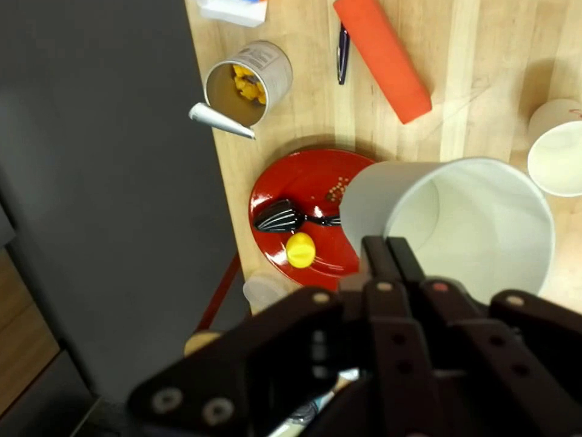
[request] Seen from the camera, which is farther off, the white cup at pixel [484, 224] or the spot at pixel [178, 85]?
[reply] It would be the spot at pixel [178, 85].
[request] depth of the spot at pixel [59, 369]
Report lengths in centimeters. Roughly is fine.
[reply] It's 355 cm away.
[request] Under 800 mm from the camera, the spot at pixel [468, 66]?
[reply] yes
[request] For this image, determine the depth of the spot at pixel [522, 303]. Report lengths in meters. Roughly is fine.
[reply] 0.11 m.
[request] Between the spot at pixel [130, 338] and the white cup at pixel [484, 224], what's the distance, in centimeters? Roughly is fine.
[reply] Close to 319 cm.
